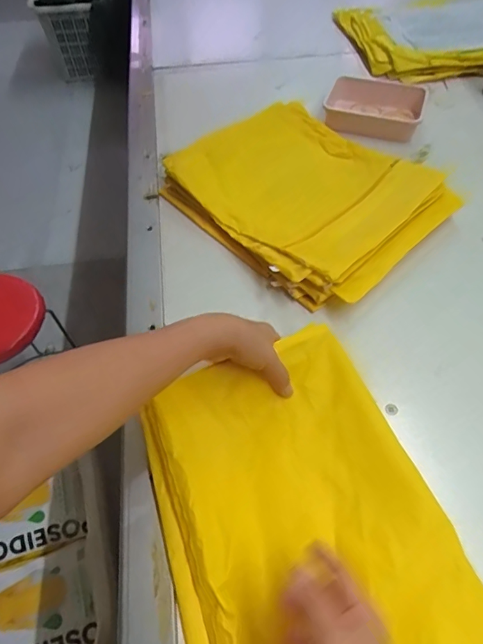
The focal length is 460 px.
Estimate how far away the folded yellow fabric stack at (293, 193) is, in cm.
69.8
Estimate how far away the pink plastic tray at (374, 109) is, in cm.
85.7
